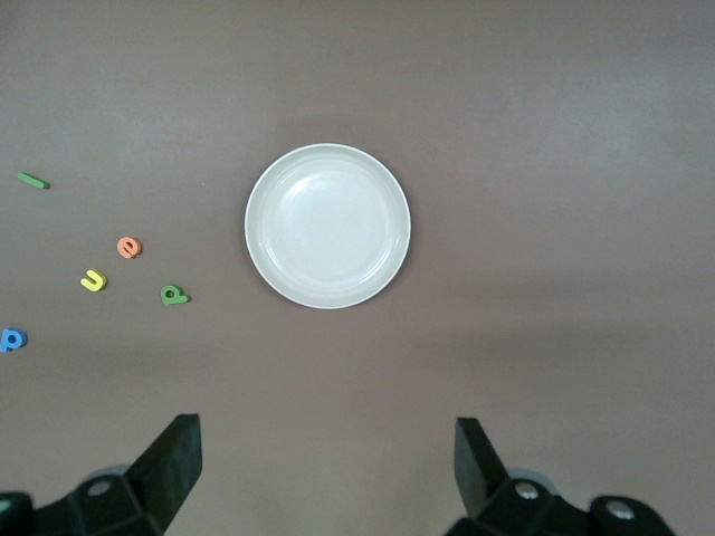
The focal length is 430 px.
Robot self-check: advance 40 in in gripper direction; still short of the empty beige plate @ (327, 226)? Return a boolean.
false

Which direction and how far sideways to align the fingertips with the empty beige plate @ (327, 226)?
1.0 in left

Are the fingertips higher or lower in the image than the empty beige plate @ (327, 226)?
lower

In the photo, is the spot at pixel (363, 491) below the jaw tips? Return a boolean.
true

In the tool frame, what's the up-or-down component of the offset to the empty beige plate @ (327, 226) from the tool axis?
2.8 in up

